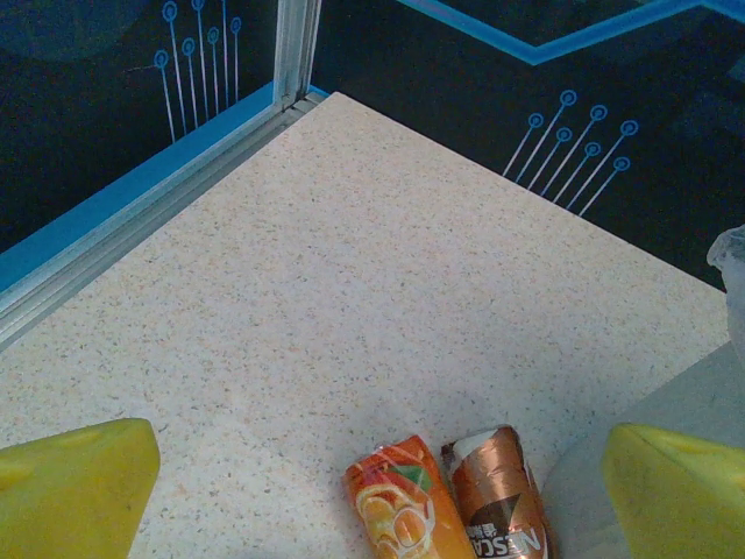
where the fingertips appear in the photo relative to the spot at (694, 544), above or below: above
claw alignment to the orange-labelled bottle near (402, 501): 1.5 centimeters to the right, 17.1 centimeters down
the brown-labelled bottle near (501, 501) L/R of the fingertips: right
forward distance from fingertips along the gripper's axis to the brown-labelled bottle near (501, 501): 12.6 centimeters
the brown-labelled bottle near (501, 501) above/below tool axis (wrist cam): 18.5 centimeters down
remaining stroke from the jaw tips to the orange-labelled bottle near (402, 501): 11.5 centimeters
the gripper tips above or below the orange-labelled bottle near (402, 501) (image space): above
